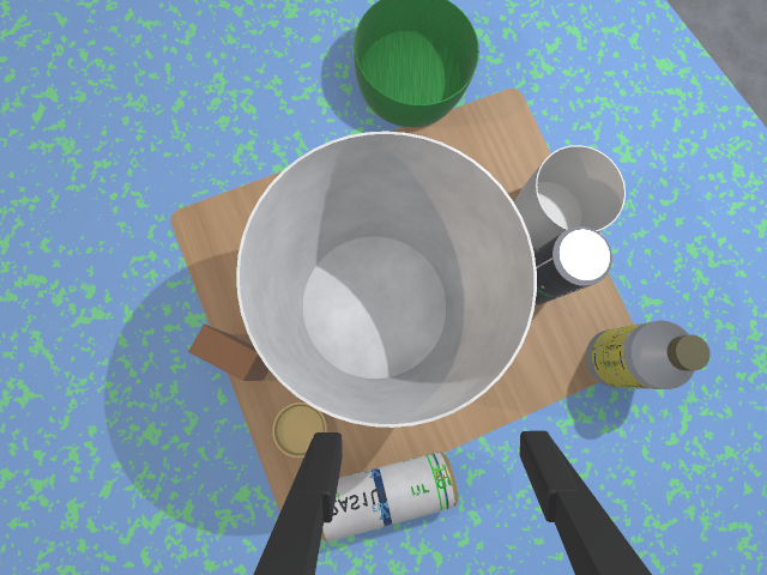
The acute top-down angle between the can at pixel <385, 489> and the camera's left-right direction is 14°.
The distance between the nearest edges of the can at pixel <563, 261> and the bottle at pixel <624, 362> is 63 mm.
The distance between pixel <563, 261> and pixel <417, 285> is 169 mm.
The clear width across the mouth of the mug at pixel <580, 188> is 86 mm.
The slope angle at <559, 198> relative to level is 0°.
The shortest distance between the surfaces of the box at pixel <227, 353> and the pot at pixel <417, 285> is 15 mm.
